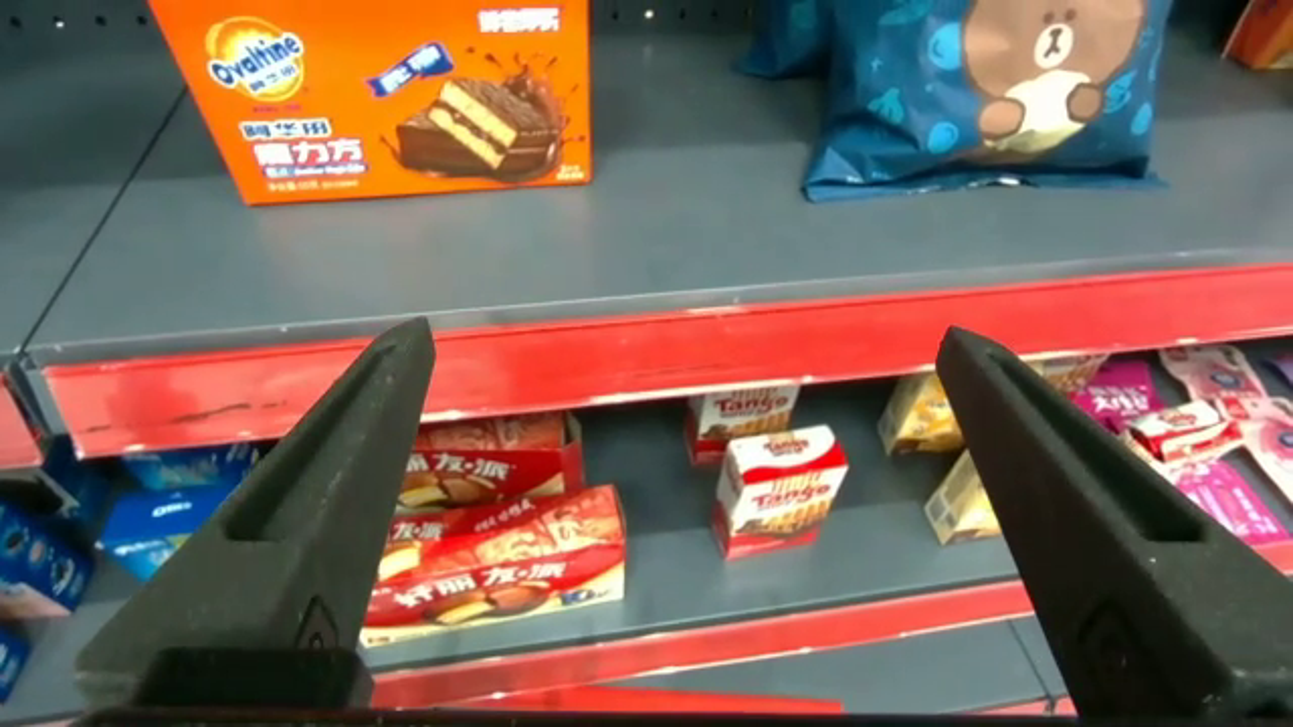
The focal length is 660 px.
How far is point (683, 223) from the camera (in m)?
0.35
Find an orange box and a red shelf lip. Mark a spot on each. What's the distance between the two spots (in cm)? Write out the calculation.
Orange box: pixel (401, 97), depth ≈ 32.1 cm
Red shelf lip: pixel (164, 402), depth ≈ 27.9 cm
Difference across the image ≈ 16.9 cm
Depth difference = 32.1 - 27.9 = 4.2 cm
Total distance = √(difference across the image² + depth difference²) = √(16.9² + 4.2²) = 17.4 cm
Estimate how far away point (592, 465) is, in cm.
74.2
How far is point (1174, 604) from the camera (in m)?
0.07
